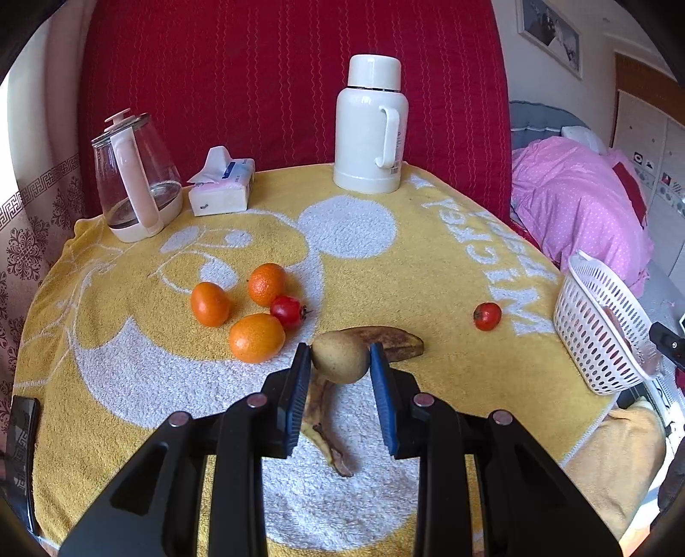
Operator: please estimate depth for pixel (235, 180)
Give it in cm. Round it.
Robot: 35 cm.
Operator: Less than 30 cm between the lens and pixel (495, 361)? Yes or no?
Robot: Yes
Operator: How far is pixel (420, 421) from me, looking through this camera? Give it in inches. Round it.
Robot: Depth: 3 in.
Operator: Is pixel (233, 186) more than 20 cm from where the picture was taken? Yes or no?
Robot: Yes
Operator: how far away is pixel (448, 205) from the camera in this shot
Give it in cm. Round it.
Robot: Maybe 41 cm.
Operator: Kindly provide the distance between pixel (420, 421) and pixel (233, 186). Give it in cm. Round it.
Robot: Somewhere around 38 cm.
